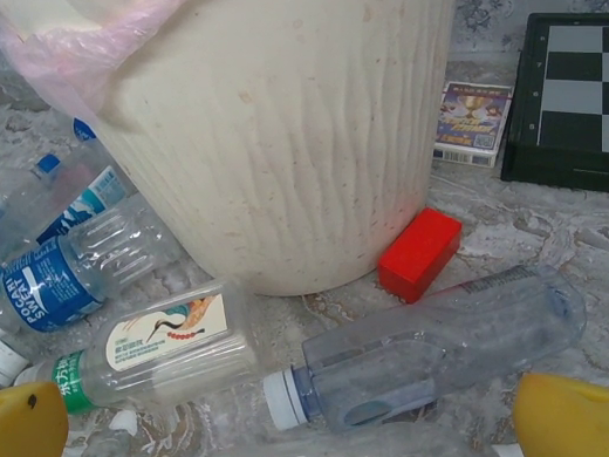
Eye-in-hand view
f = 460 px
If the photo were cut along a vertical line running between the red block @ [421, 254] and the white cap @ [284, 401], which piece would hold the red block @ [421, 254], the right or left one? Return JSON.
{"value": "right"}

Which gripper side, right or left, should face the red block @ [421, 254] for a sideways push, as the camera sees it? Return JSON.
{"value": "right"}

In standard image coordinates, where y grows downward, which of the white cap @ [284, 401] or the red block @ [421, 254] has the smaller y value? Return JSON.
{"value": "the red block"}

